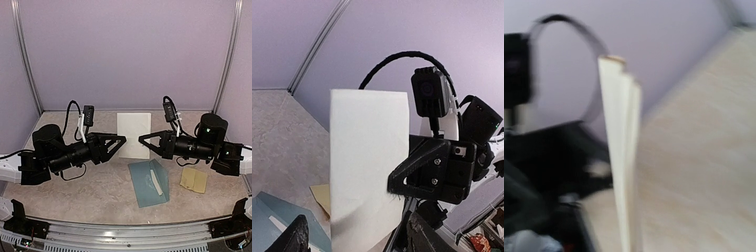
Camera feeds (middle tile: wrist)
Report the horizontal and vertical correction that brings the gripper in line with the sheet at <365, 161>. [cm]
0.5 centimetres right and 1.8 centimetres up
depth from camera for the sheet at <365, 161>
[cm]
11.6 centimetres
